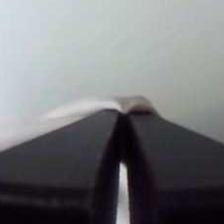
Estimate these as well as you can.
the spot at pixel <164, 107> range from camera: 515 mm
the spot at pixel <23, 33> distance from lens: 539 mm
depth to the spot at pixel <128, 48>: 490 mm
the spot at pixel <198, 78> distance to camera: 478 mm
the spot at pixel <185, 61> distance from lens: 471 mm
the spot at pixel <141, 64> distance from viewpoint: 495 mm
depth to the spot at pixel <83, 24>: 495 mm
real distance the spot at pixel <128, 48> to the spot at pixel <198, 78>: 112 mm
